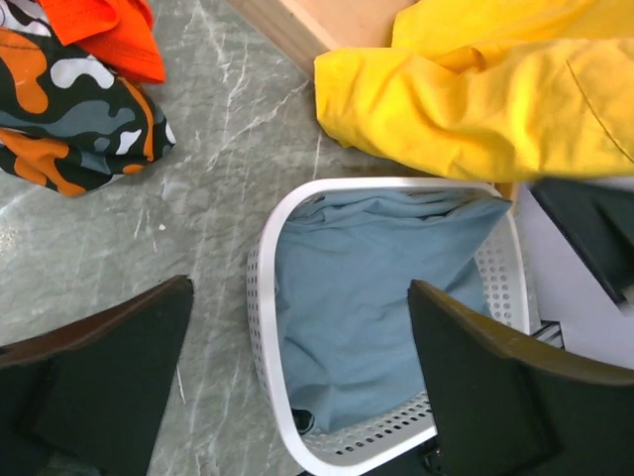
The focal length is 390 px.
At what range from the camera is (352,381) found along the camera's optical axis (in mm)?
382

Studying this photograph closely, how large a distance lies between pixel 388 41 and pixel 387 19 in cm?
3.0

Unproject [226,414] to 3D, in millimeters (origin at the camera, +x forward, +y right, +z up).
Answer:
(341, -79, -153)

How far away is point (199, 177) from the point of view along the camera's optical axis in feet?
1.139

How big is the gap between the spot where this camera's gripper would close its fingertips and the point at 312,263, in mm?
205

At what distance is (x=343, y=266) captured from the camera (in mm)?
376

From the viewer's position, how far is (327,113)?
15.48 inches

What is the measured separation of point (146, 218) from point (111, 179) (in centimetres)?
3.9

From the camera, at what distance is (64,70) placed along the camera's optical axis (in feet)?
0.747

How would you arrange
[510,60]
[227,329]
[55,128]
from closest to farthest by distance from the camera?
[55,128], [510,60], [227,329]

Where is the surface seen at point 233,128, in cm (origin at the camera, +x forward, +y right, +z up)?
(37.1, -7.9, 10.7)

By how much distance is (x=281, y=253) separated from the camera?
1.111 feet

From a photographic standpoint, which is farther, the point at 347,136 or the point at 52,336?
the point at 347,136

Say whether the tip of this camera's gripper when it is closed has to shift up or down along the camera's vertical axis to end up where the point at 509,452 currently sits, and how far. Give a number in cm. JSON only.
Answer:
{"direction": "down", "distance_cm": 2.3}

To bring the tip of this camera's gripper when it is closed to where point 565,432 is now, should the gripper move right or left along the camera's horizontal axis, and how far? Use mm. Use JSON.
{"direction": "right", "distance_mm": 43}

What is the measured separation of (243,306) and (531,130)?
27.7cm

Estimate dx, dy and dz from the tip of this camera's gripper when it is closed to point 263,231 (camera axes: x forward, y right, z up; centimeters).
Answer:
(13.4, -3.2, 2.4)

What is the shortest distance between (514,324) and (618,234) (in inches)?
11.78

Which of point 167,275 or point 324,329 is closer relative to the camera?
point 167,275

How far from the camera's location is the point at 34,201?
0.905ft

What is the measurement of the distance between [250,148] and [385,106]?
5.29 inches

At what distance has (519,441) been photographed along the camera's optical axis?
6.9 cm

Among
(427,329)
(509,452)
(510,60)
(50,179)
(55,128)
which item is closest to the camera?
(509,452)

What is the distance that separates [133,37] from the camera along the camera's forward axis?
0.262m

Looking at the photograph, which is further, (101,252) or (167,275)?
(167,275)

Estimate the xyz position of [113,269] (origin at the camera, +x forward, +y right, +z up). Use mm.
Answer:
(301, -158, -22)

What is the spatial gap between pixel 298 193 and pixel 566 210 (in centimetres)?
17.8
